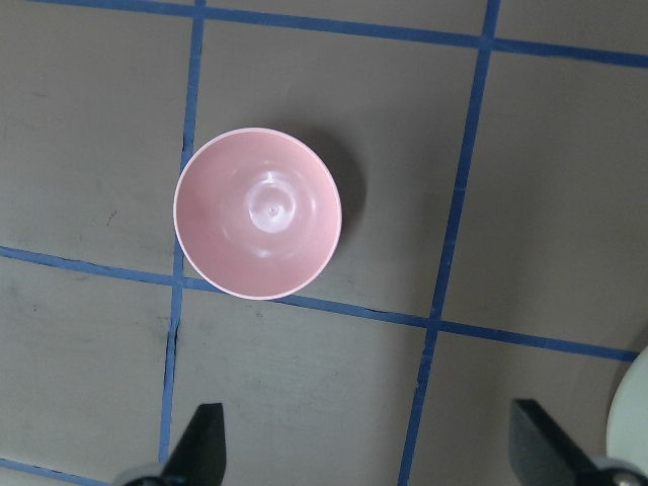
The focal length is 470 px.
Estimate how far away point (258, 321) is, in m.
0.441
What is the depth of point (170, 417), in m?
0.470
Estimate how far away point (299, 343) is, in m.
0.439
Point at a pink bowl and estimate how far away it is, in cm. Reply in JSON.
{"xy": [257, 208], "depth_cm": 41.5}
